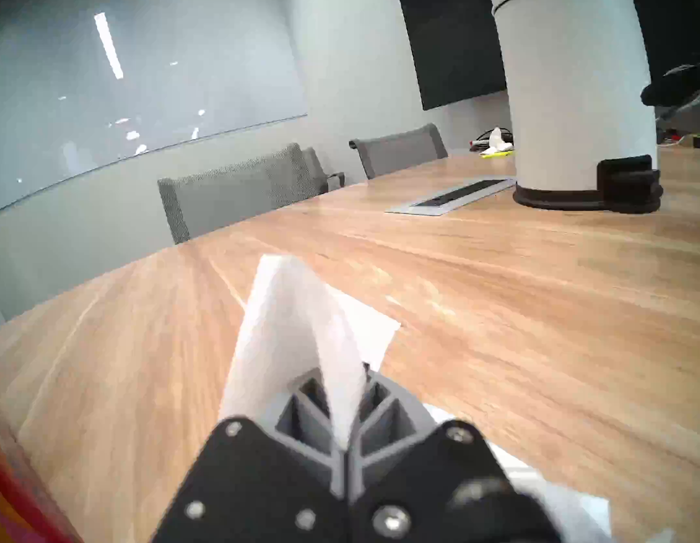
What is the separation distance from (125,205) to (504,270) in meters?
2.558

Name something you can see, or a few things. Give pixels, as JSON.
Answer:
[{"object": "tissue", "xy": [289, 322]}]

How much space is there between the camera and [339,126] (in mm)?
2297

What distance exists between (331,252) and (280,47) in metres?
2.726

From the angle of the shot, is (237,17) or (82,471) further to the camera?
(237,17)

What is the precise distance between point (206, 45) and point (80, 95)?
0.971 m

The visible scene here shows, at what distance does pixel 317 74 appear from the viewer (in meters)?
2.268

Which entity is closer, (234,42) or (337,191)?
(337,191)

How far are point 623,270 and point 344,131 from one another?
7.618ft

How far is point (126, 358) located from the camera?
0.793 ft

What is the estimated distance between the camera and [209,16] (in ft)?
6.775

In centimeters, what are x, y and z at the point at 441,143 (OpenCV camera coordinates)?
(40.0, -56.0, 135.4)

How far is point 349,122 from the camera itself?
217.8cm

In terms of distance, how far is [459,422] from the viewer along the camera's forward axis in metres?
0.076

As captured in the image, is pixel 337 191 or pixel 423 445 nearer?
pixel 423 445

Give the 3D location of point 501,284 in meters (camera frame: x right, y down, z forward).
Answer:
(0.105, 0.009, 0.214)

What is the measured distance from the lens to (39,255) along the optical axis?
1.831 metres

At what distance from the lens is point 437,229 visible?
1.197 feet
